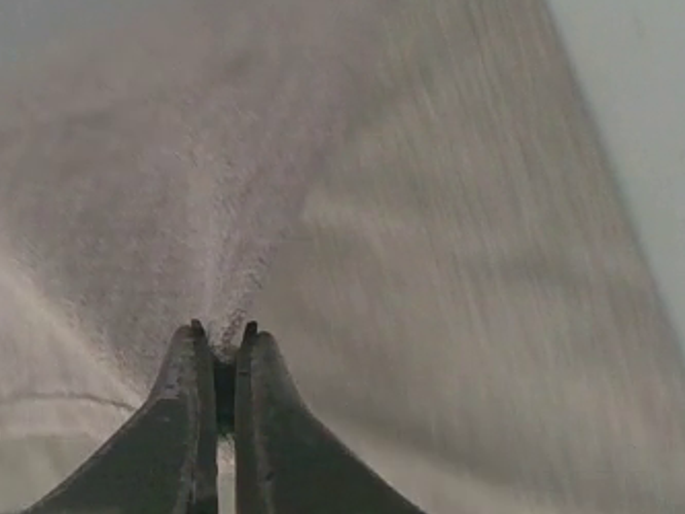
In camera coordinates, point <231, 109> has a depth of 28.8 centimeters.
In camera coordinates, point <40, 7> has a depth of 32.1 centimeters.
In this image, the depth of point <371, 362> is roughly 29.2 centimeters.
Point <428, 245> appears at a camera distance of 27.4 centimeters.
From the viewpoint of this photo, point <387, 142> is 27.1 centimeters away.
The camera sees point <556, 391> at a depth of 26.8 centimeters.
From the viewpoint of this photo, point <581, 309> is 25.9 centimeters away.
